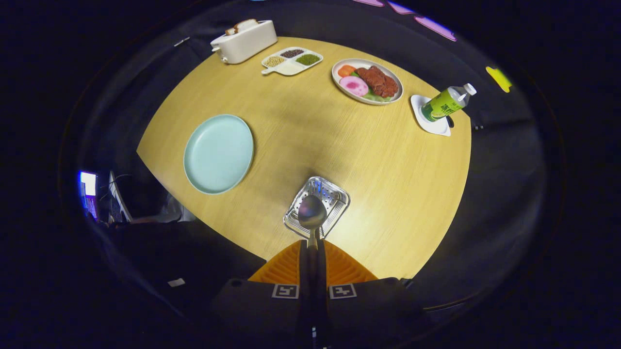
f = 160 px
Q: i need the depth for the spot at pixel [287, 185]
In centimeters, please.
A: 33.2
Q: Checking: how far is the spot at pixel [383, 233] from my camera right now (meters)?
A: 0.320
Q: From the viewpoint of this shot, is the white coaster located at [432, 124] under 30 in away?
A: yep
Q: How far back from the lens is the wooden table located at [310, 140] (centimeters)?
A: 33.9
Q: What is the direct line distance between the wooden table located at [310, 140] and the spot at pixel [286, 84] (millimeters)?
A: 210
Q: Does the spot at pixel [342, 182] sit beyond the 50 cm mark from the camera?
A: nope
